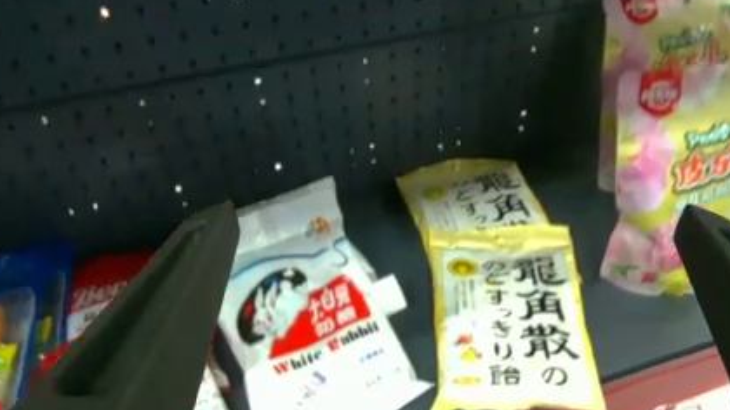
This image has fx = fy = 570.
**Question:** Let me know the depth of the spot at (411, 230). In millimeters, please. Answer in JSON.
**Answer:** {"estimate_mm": 565}

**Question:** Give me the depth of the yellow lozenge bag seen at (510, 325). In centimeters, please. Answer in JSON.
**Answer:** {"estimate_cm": 45.0}

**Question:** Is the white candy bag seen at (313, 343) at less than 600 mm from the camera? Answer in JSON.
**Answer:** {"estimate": true}

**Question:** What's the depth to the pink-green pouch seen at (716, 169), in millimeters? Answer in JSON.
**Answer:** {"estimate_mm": 428}

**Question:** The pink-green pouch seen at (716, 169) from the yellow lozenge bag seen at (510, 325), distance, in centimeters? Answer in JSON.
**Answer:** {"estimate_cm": 20.6}

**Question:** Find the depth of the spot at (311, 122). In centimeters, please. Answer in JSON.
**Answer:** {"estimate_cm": 54.5}

